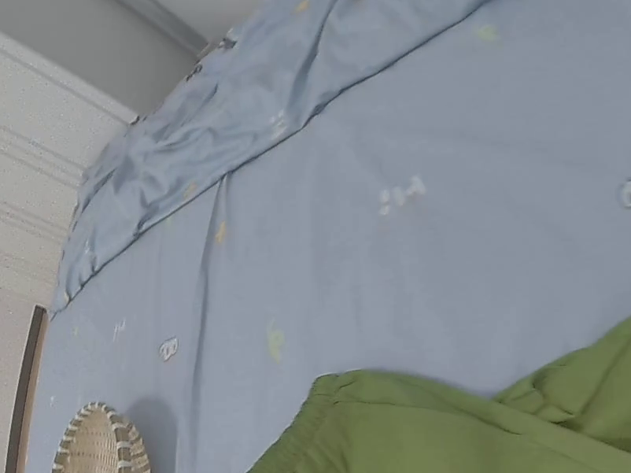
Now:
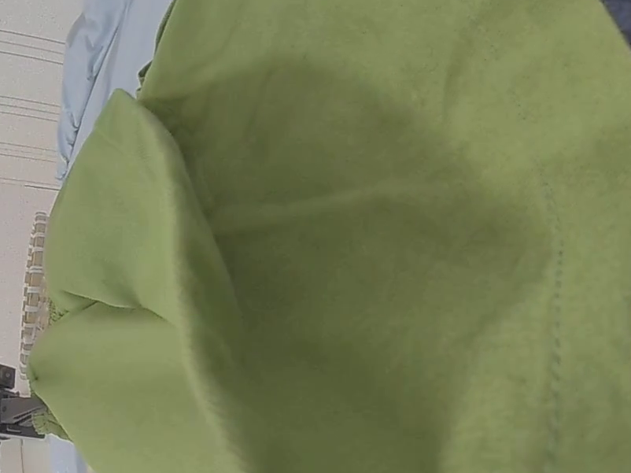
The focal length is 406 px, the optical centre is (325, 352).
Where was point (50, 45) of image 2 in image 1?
[60, 162]
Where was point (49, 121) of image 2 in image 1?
[33, 234]
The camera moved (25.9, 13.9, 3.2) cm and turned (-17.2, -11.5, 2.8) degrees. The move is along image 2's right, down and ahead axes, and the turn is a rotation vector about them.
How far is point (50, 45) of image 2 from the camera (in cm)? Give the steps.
In image 1: (60, 162)
Lens distortion: too large to triangulate
Depth ≈ 107.2 cm
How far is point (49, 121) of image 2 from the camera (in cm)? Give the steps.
In image 1: (33, 234)
Lens distortion: too large to triangulate
Depth ≈ 148.2 cm
